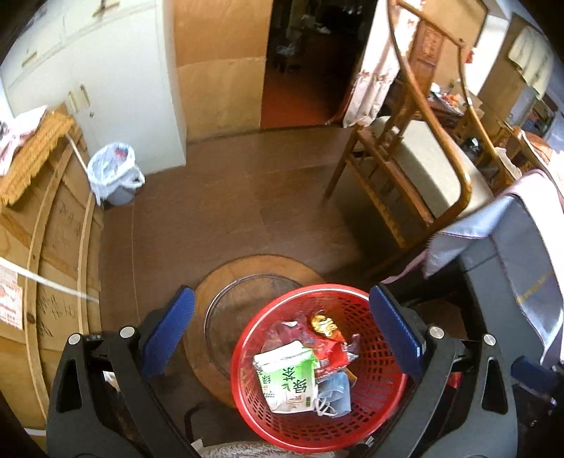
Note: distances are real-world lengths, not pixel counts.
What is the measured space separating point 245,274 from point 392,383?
0.320m

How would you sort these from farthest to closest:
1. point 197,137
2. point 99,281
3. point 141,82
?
point 197,137
point 99,281
point 141,82

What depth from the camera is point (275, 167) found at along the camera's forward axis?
1.127m

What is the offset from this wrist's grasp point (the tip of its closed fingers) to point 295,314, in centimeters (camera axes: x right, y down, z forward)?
(1.9, 8.7, 15.2)

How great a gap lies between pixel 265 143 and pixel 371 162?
72.0 centimetres

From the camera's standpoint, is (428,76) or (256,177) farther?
(256,177)

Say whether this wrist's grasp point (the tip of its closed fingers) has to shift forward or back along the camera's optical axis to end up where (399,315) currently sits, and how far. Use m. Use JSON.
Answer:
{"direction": "back", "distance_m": 0.056}

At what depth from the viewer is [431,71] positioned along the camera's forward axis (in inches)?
21.02

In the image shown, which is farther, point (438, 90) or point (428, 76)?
point (438, 90)

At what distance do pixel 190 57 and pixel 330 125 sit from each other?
1095mm

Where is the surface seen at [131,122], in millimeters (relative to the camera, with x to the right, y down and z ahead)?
(-664, -457, 701)

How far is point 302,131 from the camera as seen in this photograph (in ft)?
4.492

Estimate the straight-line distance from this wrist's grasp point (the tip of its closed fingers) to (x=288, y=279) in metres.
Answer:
0.299

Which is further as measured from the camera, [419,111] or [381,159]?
[381,159]

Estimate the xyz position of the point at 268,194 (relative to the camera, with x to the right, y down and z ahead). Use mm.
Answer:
(-69, -150, 1017)

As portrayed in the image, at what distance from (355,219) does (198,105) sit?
111.4cm

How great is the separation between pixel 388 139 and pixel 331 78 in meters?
2.344

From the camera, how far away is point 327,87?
2045 millimetres

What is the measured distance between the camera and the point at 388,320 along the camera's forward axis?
0.265 ft

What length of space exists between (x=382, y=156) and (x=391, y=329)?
0.666m

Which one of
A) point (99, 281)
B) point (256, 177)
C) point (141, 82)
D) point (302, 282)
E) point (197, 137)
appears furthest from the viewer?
point (197, 137)

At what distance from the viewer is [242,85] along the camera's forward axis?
1.093 m

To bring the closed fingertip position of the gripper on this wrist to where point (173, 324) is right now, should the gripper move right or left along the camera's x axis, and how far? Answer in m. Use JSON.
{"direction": "left", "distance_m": 0.048}

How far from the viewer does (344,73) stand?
2344mm

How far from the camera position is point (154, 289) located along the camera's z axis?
2.291 ft

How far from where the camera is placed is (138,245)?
77.1 centimetres

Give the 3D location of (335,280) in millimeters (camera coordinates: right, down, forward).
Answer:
(211, 218, 832)
